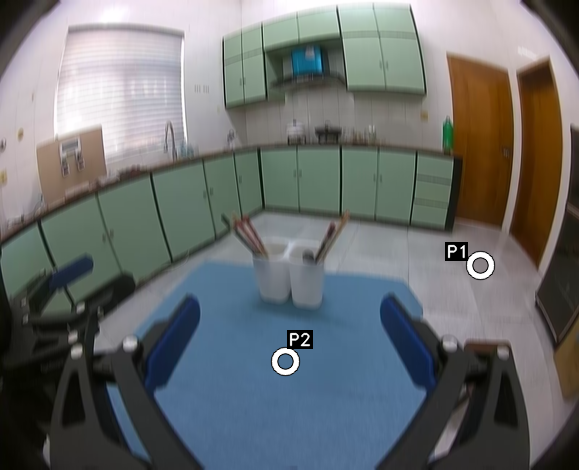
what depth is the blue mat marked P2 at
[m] About 0.34 m.
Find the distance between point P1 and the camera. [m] 1.29 m.
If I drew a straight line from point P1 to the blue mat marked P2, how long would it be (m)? Just about 1.80 m.
